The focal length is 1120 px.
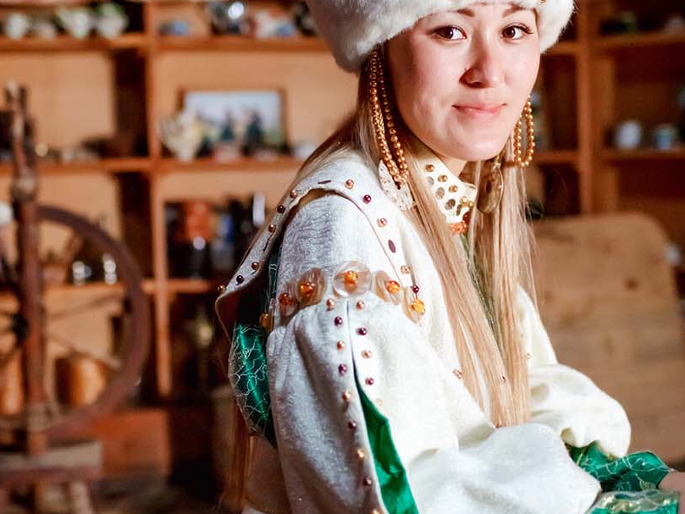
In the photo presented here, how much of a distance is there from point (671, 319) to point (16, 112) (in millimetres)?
2478

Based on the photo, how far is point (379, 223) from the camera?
44.2 inches

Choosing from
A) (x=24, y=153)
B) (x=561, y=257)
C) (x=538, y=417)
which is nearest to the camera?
(x=538, y=417)

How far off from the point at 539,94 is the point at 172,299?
182 centimetres

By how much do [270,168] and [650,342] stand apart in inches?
65.0

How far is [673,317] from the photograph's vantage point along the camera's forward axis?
4.24 m

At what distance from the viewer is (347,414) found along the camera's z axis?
965 mm

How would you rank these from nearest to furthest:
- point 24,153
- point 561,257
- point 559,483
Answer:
point 559,483
point 24,153
point 561,257

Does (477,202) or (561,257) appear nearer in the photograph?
(477,202)

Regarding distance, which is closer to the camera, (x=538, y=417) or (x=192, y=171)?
(x=538, y=417)

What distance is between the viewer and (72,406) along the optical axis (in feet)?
14.2

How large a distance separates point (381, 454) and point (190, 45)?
11.7 ft

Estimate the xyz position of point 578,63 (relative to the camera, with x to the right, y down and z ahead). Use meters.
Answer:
(0.98, -0.80, 4.65)

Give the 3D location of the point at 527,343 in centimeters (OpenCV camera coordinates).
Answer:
(24, 11, 143)

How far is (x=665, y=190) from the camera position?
16.1ft

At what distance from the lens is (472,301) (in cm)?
122

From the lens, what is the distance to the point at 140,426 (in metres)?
4.28

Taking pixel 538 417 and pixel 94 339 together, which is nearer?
pixel 538 417

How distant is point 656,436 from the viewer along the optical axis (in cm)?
403

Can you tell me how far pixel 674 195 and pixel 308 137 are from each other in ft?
5.28

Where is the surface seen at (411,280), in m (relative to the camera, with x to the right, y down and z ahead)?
(0.07, 0.02, 1.14)

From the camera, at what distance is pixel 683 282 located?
193 inches

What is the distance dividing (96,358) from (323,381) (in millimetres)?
2947
